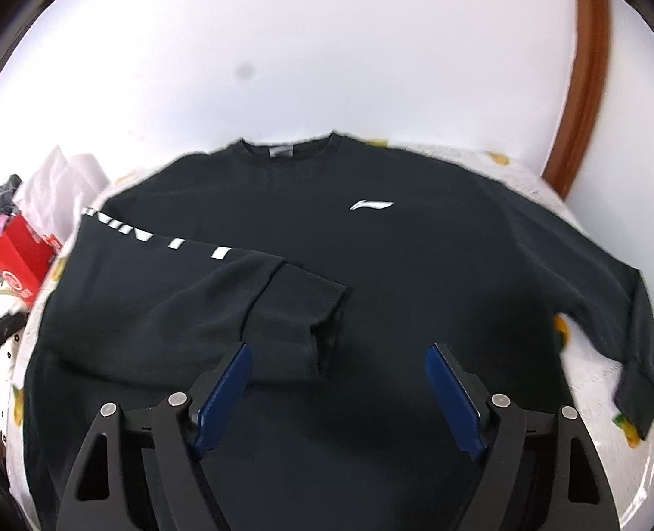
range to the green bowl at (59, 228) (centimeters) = not in the image
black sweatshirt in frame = yes
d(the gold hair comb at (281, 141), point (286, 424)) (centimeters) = no gold hair comb in this image
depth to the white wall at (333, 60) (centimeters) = 32.3
